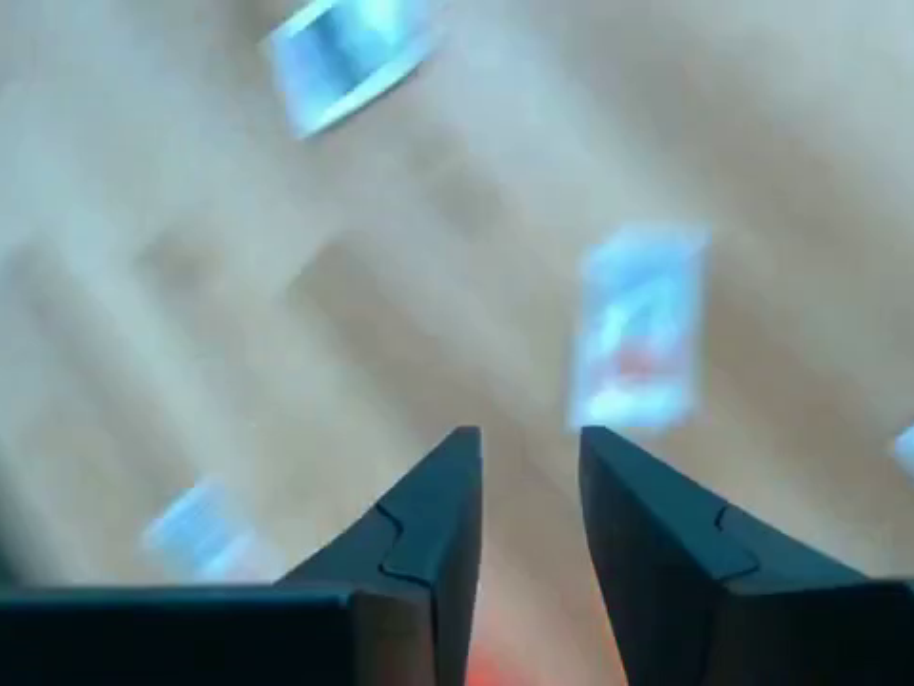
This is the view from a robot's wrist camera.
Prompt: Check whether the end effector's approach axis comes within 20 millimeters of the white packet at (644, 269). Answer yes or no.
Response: no

